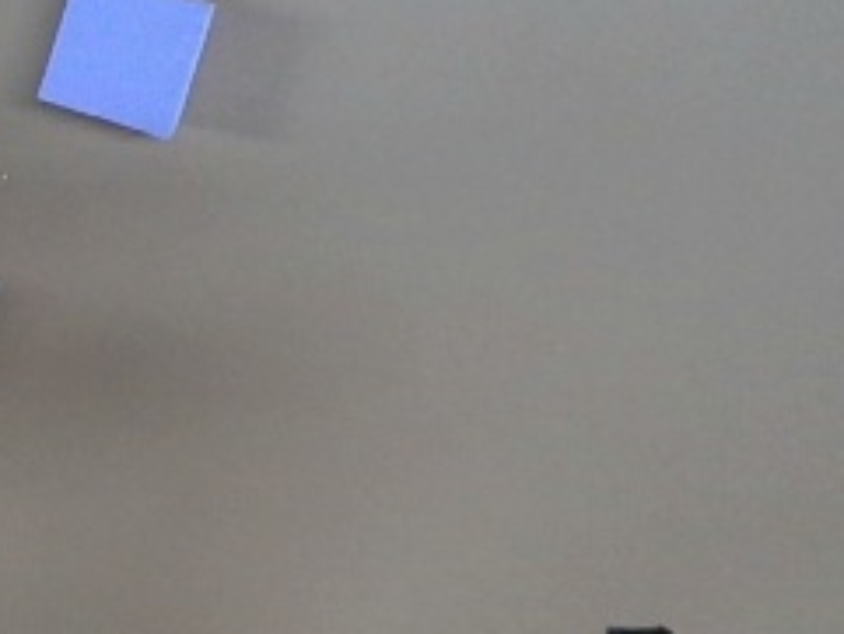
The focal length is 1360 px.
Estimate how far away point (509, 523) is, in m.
0.679
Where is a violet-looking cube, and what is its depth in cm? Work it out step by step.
Pixel: (127, 50)
Opposite edges: (61, 30), (195, 71)
Size in the image = sqrt((195 - 61)^2 + (71 - 30)^2) = 140 px
True size: about 6.0 cm
Depth = focal length * true size / size in the image = 1360 * 6.0 / 140 = 58.3 cm
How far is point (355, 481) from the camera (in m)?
0.676
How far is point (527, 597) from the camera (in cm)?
68.5
